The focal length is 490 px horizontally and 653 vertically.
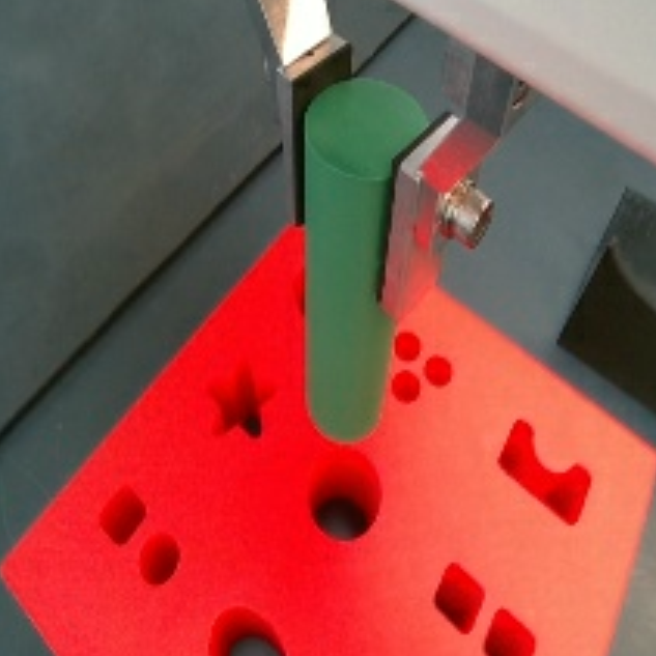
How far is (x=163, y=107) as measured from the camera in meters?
0.350

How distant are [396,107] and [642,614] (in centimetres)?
25.5

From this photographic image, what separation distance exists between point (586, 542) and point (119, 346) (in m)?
0.287

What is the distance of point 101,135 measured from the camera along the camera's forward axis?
324 millimetres

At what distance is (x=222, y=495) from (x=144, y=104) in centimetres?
22.4

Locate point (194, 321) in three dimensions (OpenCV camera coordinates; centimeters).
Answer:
(-9.2, -0.3, 33.6)

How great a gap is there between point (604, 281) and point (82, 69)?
1.126ft

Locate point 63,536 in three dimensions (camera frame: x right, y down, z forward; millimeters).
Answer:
(-121, 72, 220)

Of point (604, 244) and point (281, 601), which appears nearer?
point (281, 601)

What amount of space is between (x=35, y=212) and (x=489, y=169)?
34.0 cm

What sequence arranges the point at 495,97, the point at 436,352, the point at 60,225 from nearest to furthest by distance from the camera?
the point at 495,97, the point at 436,352, the point at 60,225

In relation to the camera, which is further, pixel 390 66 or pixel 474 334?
pixel 390 66

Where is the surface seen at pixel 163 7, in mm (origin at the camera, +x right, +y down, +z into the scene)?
(-118, -172, 348)

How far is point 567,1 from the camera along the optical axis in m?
0.063

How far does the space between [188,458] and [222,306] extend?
7.2 centimetres

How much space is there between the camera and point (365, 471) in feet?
0.810

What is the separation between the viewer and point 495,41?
0.071 m

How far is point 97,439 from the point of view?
29.6 centimetres

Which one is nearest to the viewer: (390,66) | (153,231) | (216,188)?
(153,231)

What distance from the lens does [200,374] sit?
0.260 metres

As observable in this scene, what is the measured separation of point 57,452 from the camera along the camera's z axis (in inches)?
11.47

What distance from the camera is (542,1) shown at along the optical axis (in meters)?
0.064
